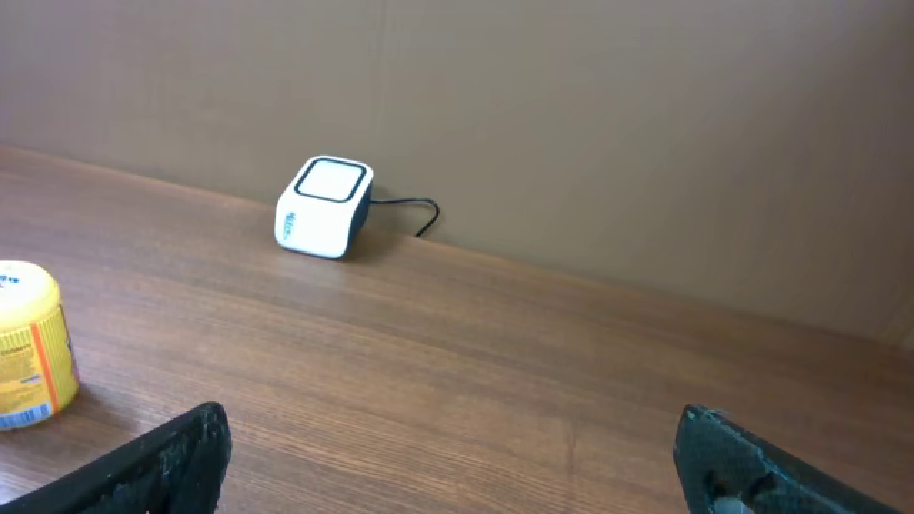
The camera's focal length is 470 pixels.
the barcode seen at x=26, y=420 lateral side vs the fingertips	left
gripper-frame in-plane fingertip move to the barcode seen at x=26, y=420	left 25.9 cm and down 13.5 cm
